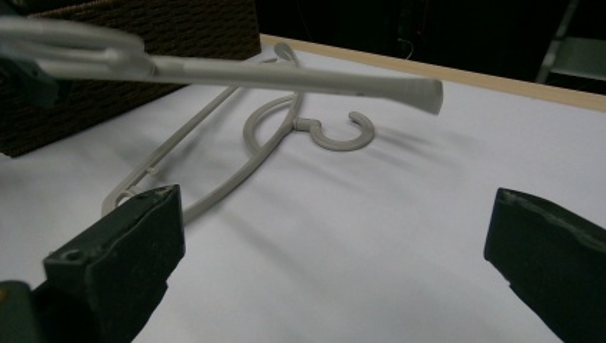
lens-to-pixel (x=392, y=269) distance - 19.6 cm
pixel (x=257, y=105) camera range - 38.4 cm
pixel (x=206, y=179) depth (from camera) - 28.2 cm
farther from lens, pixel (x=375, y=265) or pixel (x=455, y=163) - pixel (x=455, y=163)
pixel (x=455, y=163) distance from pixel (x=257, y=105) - 23.3 cm
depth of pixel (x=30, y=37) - 19.3 cm
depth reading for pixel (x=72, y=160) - 32.8 cm
